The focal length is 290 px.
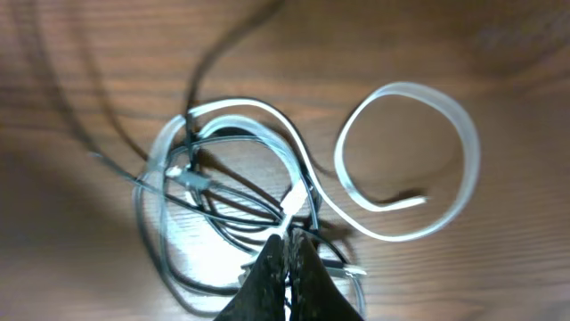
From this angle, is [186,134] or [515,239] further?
[515,239]

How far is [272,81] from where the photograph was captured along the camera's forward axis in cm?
21.2

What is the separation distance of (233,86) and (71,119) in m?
0.123

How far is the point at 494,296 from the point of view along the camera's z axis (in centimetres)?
24.7

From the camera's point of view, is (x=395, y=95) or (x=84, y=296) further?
(x=84, y=296)

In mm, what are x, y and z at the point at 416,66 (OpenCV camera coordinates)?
(99, -69, 213)

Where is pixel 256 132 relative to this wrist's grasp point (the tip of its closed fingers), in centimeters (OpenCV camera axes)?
(-1.9, -5.5, 12.3)

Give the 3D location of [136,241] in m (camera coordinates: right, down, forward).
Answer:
(-0.117, 0.066, 0.230)

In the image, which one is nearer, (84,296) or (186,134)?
(186,134)

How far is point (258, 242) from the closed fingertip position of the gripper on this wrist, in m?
0.144

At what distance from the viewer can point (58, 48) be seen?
20.5 cm

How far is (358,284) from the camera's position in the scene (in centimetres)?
24.2

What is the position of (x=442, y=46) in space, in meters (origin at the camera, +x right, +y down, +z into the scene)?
(0.118, -0.083, 0.211)

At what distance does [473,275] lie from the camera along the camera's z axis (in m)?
0.243

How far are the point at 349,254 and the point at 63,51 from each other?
0.869 ft

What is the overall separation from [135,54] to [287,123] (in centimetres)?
12.0

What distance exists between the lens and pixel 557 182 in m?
0.231

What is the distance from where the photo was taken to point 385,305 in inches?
9.69

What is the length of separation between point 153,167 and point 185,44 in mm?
94

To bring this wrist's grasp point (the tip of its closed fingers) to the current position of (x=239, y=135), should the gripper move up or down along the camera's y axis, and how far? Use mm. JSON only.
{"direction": "up", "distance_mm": 53}

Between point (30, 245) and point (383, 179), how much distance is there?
11.24 inches

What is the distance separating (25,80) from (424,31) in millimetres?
292

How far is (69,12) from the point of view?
0.659 feet

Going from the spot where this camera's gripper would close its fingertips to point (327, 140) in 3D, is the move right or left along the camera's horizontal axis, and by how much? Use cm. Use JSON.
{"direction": "right", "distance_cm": 3.5}

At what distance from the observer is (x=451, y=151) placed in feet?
0.736
